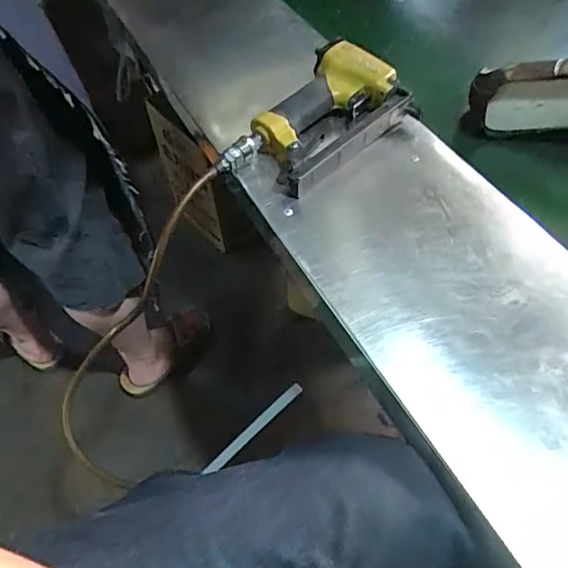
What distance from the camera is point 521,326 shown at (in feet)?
1.47

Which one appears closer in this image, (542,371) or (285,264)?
(542,371)

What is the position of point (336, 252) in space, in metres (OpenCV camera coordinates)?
(0.050, -0.030, 0.500)

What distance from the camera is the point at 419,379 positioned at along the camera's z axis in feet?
1.38

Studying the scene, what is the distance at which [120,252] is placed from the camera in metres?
0.85

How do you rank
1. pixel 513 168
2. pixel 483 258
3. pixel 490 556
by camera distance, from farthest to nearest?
pixel 513 168 → pixel 483 258 → pixel 490 556

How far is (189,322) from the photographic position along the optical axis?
1238 millimetres

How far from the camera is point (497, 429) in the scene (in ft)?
1.30

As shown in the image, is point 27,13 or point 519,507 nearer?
point 519,507

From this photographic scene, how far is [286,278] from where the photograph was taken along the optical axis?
4.088 ft

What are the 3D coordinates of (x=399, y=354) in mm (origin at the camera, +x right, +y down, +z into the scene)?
(95, 58, 433)

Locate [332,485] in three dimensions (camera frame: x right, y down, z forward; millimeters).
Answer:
(37, 152, 395)

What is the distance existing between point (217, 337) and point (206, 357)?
0.178ft

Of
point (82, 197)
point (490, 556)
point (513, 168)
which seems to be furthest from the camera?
point (82, 197)

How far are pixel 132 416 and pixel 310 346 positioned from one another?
43.9 centimetres

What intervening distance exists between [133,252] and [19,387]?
536mm

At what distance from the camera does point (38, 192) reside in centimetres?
74.0

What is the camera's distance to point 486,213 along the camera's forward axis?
0.53 meters

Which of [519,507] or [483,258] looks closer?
[519,507]

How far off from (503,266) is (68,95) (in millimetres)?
526

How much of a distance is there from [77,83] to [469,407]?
551mm

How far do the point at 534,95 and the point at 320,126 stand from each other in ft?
0.80

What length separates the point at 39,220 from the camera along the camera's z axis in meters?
0.78
